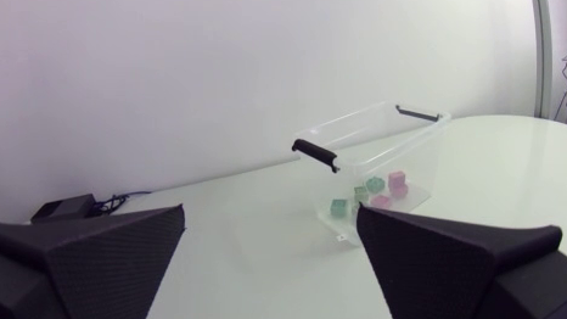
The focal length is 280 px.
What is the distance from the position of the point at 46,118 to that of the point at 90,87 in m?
0.215

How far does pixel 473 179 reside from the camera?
54.2 centimetres

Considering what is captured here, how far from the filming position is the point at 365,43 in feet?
2.433

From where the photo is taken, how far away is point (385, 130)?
61.0 centimetres

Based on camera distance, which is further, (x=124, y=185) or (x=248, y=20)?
(x=124, y=185)

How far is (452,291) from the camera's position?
5.2cm

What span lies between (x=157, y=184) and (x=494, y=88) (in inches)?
53.28

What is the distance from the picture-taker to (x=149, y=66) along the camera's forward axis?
0.656 meters

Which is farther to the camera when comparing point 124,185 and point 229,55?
point 124,185

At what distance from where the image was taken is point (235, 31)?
26.25 inches

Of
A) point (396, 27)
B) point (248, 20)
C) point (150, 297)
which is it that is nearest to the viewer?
point (150, 297)

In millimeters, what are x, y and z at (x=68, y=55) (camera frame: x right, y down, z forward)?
(-628, -296, 585)

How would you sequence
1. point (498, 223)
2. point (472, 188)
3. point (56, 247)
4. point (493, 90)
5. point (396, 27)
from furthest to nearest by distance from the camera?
point (493, 90) → point (396, 27) → point (472, 188) → point (498, 223) → point (56, 247)

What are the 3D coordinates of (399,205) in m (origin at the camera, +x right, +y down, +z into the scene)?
(0.215, 0.086, 0.475)

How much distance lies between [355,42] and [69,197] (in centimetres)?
103.9

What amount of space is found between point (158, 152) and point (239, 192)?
277mm

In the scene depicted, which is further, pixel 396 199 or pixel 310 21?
pixel 310 21

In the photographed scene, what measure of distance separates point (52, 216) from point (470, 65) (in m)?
1.528

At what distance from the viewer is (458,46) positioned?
2.616 feet

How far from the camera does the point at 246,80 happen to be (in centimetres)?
72.5

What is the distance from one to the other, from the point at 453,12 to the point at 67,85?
1300mm

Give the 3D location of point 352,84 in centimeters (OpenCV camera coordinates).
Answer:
(20.7, -22.1, 78.5)

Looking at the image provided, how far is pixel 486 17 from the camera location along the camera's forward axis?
770 mm
